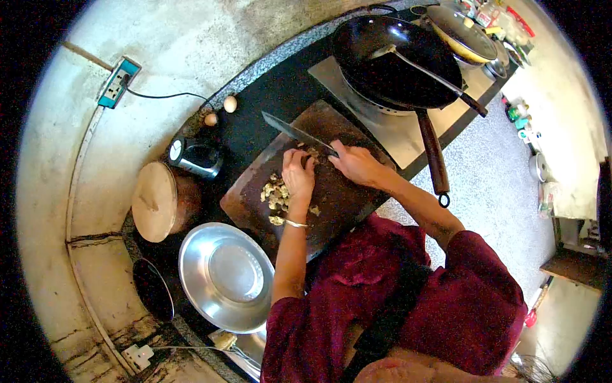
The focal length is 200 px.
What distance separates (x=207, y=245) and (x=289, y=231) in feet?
0.984

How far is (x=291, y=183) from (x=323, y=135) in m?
0.167

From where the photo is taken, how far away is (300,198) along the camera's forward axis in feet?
1.413

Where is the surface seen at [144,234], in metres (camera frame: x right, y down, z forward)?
(-0.553, 0.097, 0.445)

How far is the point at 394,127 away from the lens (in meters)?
0.644

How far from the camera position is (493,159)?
3.915 feet

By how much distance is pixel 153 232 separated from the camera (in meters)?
0.448

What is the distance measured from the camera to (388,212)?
133.8cm

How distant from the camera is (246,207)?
0.526 meters

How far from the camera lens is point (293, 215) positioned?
0.427m

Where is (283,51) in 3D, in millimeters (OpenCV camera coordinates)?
(-107, -506, 493)

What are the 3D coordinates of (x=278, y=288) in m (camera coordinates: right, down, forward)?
(-0.075, 0.169, 0.364)

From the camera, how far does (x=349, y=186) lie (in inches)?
19.31

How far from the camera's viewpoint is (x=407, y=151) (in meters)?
0.656
